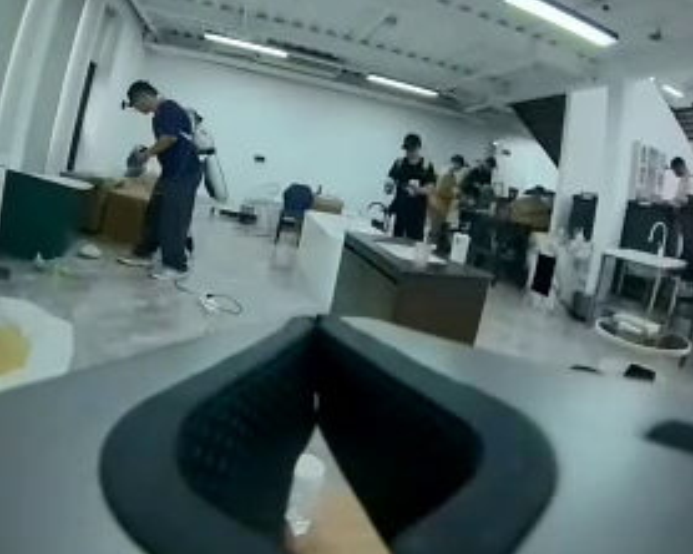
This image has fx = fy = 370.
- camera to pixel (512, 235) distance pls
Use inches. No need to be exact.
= 194
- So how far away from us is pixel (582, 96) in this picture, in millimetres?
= 3982
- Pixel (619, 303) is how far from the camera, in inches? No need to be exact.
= 142
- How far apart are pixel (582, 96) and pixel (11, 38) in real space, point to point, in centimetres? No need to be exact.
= 610
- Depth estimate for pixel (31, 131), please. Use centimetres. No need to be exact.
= 261
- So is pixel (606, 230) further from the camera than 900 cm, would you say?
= No.
